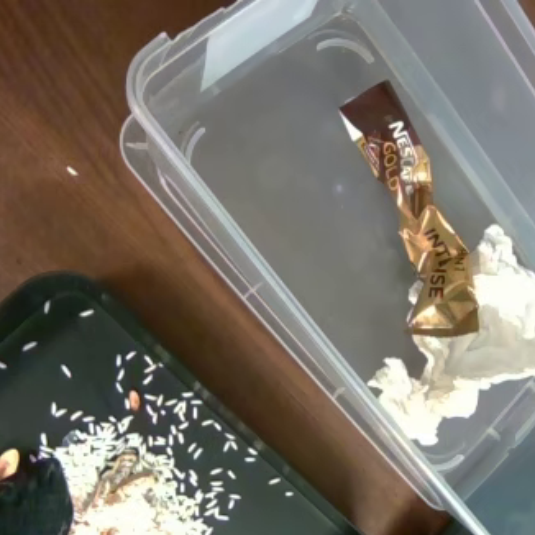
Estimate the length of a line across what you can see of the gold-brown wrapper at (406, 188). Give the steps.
Actual size ≈ 15.1 cm
Edges: (375, 88), (452, 335)
Apparent size = √((452 - 375)² + (335 - 88)²) = 259 px
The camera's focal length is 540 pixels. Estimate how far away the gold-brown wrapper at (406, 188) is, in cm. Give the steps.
Distance = focal length × actual size / apparent size = 540 × 15.1 / 259 = 31.5 cm
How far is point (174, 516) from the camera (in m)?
0.304
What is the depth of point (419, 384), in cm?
32.7
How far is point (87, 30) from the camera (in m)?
0.290
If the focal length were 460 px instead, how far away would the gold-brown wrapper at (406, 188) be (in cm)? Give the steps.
Distance = focal length × actual size / apparent size = 460 × 15.1 / 259 = 26.8 cm
